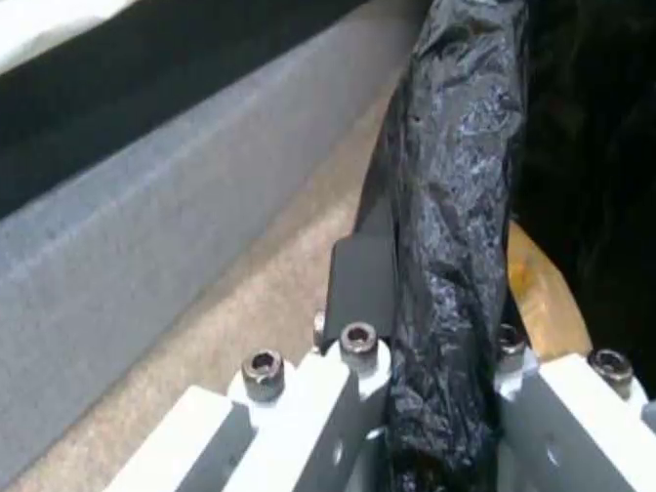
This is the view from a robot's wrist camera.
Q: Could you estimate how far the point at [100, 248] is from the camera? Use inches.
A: roughly 17.5 in
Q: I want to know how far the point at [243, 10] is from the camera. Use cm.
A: roughly 45.8 cm
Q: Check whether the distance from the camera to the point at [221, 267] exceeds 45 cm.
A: yes
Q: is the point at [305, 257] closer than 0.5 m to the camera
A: no
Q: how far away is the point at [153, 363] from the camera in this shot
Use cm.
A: roughly 54.8 cm
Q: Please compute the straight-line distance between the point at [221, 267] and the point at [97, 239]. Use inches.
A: roughly 7.1 in
